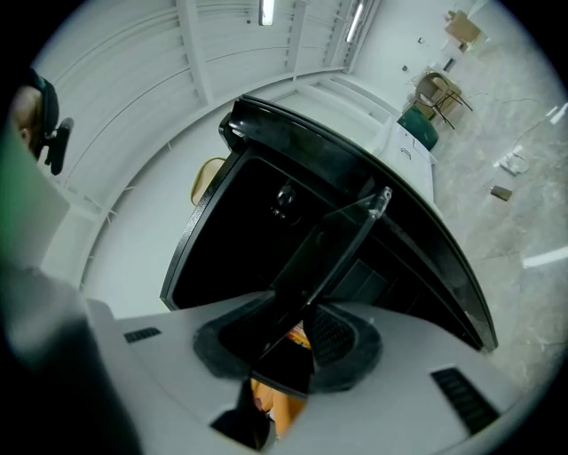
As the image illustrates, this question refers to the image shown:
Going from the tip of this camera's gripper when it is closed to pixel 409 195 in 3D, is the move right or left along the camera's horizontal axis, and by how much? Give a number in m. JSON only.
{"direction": "right", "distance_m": 0.119}

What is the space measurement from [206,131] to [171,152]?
0.477 meters

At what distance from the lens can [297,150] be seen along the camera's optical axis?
0.125 m

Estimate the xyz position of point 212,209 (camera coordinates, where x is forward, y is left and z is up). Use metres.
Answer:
(0.181, 0.111, 0.026)

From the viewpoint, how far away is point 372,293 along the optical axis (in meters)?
0.414

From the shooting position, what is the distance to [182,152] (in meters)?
1.150

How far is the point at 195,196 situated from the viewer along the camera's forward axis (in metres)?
0.212

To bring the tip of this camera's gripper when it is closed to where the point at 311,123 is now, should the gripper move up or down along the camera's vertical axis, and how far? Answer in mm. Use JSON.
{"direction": "up", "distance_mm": 150}

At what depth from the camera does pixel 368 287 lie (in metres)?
0.415

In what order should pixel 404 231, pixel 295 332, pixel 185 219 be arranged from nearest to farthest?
pixel 404 231, pixel 295 332, pixel 185 219

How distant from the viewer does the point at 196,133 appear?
1.247m

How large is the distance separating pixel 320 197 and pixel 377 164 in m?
0.077

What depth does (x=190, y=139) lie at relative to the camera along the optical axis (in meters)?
1.212

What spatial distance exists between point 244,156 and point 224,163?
34 millimetres

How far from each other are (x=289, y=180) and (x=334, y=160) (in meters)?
0.088

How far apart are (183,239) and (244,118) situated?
20.0cm

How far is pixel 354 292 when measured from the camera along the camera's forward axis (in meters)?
0.416

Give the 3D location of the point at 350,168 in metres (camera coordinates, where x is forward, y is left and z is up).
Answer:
(0.112, -0.057, 0.054)

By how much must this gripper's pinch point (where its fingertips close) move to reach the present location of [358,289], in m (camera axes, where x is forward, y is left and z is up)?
(0.310, -0.254, -0.168)

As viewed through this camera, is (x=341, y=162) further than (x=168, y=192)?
No

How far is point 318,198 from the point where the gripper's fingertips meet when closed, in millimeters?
118

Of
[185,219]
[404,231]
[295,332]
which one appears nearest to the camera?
[404,231]

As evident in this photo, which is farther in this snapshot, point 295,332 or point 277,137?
point 295,332

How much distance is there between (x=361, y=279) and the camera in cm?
42.1

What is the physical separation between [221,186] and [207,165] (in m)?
0.062

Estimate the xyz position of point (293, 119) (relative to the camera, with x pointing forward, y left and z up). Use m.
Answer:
(0.109, -0.005, 0.103)
